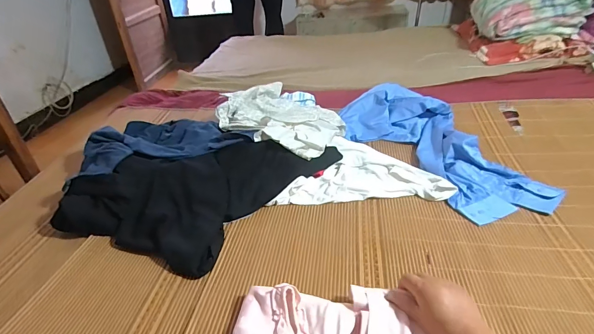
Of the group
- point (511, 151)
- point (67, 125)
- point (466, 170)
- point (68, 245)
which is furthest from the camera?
point (67, 125)

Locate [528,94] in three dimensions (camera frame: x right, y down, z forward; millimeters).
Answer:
(799, -250, 1241)

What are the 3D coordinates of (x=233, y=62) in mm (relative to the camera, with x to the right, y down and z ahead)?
(-364, -597, 2002)

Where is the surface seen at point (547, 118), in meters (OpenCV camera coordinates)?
(0.724, -0.138, 1.040)

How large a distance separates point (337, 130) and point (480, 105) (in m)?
0.48

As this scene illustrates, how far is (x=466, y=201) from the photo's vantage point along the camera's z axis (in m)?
0.78

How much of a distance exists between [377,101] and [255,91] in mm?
411

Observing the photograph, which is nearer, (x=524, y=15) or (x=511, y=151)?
(x=511, y=151)

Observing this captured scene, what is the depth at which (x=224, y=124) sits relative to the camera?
1116 millimetres

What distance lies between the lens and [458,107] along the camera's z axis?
3.750 ft

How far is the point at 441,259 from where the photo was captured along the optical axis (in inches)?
24.94

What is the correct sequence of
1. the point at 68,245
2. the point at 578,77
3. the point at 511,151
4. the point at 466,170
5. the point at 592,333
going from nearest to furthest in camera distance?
the point at 592,333
the point at 68,245
the point at 466,170
the point at 511,151
the point at 578,77

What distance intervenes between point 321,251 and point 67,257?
0.51 m

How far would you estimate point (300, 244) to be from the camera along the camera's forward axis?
69.1 centimetres

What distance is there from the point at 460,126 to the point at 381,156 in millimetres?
345

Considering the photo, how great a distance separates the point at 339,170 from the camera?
0.90 meters

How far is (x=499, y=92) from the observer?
1.27 metres

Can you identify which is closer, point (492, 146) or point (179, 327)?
point (179, 327)

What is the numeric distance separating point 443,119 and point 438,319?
747 millimetres

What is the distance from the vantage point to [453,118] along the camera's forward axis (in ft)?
3.55

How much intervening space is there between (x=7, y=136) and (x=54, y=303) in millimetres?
1156

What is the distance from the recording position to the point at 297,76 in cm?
169.1

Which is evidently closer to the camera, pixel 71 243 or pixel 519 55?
pixel 71 243
